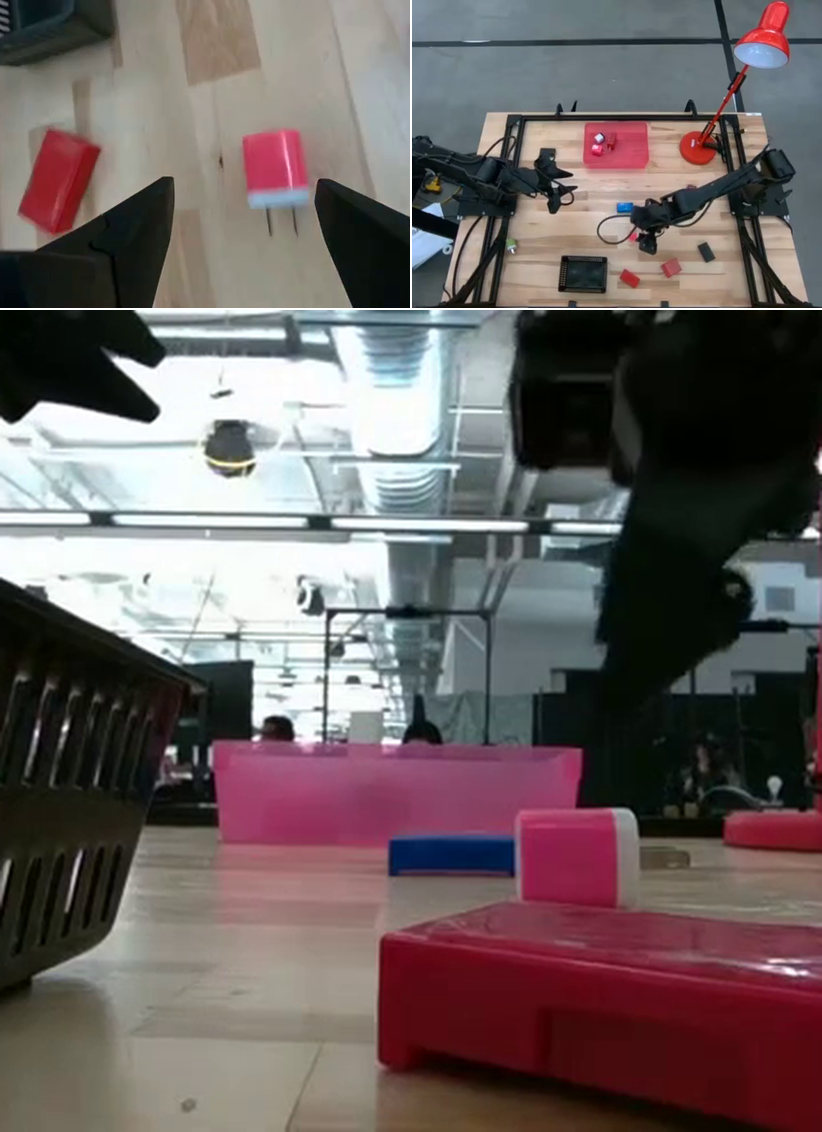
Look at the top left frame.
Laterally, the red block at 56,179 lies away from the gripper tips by 11.3cm to the left.
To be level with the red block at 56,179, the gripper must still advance 7.8cm.
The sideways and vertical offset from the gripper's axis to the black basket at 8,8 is 17.2cm to the left and 6.7cm up.
